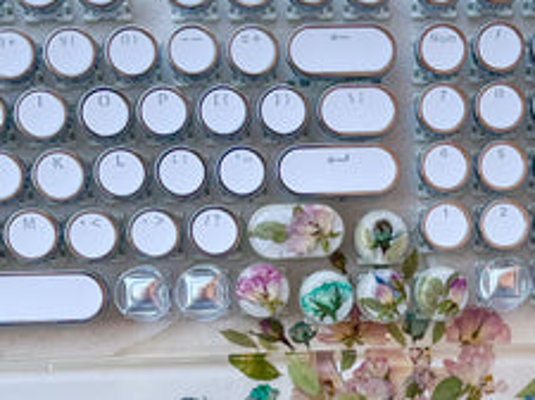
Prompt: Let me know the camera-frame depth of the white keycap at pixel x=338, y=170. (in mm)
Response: approximately 422 mm

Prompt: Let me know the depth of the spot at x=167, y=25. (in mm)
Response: approximately 423 mm

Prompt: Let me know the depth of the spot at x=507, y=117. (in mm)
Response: approximately 424 mm

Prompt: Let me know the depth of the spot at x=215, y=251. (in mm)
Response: approximately 414 mm

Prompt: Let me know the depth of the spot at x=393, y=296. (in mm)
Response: approximately 425 mm

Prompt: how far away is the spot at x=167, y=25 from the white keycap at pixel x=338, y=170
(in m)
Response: approximately 0.074 m

